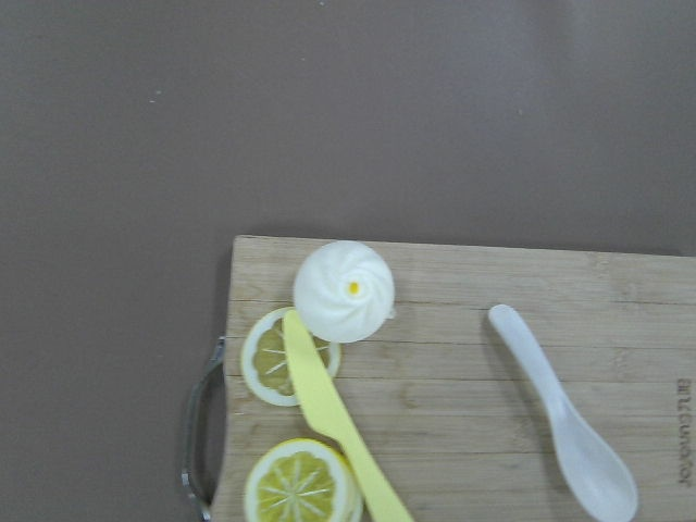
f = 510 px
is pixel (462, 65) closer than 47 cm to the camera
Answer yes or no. Yes.
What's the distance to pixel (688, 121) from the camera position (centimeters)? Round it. The camera is 39 cm from pixel (688, 121).
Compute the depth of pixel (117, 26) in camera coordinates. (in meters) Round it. 0.34 m, roughly.
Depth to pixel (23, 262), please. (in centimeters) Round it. Close to 30 cm.
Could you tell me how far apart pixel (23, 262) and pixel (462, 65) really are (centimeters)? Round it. approx 32 cm
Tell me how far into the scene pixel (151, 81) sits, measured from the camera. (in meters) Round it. It's 0.33 m away.
